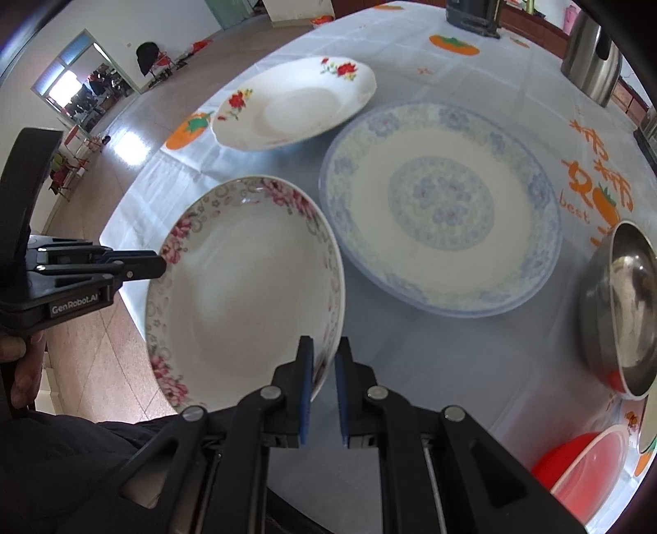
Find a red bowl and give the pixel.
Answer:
(582, 472)

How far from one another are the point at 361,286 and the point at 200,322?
0.406ft

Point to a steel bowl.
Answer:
(619, 308)

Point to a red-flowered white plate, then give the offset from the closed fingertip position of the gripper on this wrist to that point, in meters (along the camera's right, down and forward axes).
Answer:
(291, 102), offset (-0.035, -0.241, 0.105)

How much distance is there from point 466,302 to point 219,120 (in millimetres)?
286

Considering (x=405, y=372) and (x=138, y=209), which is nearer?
(x=405, y=372)

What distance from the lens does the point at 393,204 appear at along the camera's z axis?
0.169 m

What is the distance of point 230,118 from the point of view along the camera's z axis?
22.4cm

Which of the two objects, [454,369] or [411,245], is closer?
[454,369]

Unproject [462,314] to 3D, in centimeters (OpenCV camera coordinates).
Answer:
(7.3, 1.7, 11.4)

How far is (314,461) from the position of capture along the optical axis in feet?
0.455

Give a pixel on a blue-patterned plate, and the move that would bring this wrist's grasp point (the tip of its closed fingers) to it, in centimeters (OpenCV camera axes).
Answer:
(439, 205), offset (8.4, -9.1, 3.2)

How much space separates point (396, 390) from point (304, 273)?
0.094m

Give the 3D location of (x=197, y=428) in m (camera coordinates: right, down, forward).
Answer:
(-0.039, 0.046, 0.062)

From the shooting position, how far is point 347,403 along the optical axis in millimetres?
77

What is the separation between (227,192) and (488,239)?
191mm

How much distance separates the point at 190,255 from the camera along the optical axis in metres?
0.187

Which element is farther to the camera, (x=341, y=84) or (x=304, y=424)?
(x=341, y=84)

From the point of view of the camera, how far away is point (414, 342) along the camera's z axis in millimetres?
147

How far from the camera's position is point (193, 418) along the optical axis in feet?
0.217

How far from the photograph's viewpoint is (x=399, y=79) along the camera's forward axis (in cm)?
21.4
